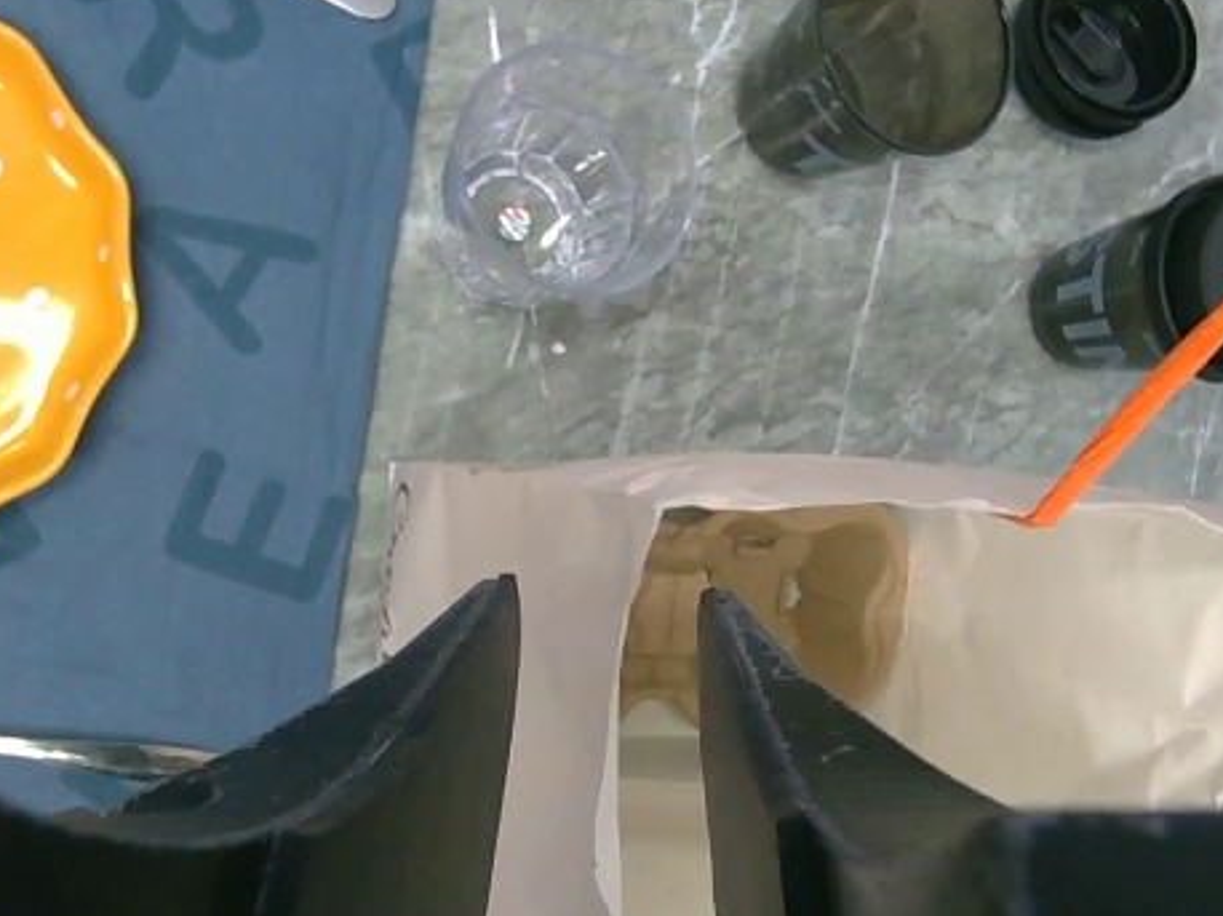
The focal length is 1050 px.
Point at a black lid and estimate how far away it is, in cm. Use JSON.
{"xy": [1106, 33], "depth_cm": 52.1}
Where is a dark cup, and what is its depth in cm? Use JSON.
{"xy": [885, 62], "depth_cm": 45.4}
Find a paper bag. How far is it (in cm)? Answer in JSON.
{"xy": [1112, 650], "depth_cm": 33.6}
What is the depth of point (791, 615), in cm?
47.0
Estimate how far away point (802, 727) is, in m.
0.092
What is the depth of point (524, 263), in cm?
42.2
